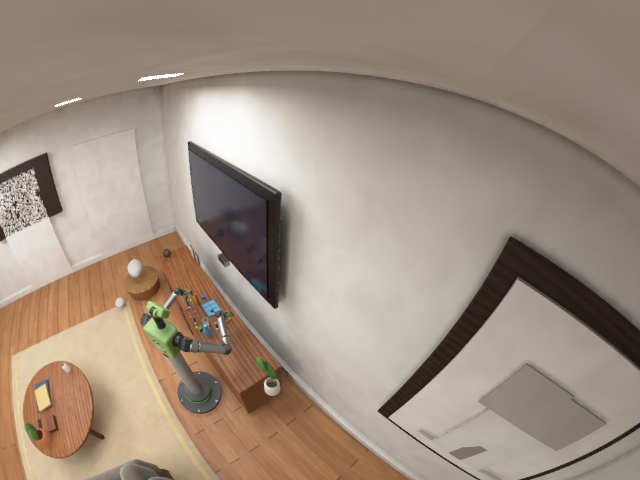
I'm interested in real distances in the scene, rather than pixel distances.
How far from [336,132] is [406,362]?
133.4 cm

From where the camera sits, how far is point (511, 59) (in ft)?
0.537

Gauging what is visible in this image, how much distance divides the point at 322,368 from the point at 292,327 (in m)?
0.479

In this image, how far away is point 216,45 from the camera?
0.387 meters

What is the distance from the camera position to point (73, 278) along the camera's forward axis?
309.0 centimetres

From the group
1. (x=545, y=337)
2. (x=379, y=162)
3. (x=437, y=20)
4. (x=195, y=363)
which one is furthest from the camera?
(x=195, y=363)

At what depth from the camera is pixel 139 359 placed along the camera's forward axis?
2388 mm

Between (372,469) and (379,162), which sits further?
(372,469)

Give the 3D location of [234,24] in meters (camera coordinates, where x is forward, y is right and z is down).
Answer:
(0.240, -0.118, -0.296)

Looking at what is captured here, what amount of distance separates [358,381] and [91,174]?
16.090 feet

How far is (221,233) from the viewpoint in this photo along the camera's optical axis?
227.4cm

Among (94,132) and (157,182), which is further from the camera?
(157,182)

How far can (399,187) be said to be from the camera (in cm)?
100.7

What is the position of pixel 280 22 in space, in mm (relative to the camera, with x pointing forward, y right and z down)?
(239, -52, -286)

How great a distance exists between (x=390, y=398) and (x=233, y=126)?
2.364m

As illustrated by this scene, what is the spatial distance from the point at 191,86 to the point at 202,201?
1.382 meters

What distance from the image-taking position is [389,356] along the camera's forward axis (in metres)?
1.398

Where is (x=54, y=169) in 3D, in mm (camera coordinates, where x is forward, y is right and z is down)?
(2358, -4442, -1179)

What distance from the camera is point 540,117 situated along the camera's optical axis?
0.407 meters

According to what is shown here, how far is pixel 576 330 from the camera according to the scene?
50.9cm

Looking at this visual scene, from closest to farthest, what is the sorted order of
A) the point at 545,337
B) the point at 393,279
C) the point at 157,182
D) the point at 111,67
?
the point at 111,67 < the point at 545,337 < the point at 393,279 < the point at 157,182

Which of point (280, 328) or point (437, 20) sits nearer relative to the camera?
point (437, 20)

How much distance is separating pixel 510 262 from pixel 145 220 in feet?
17.678
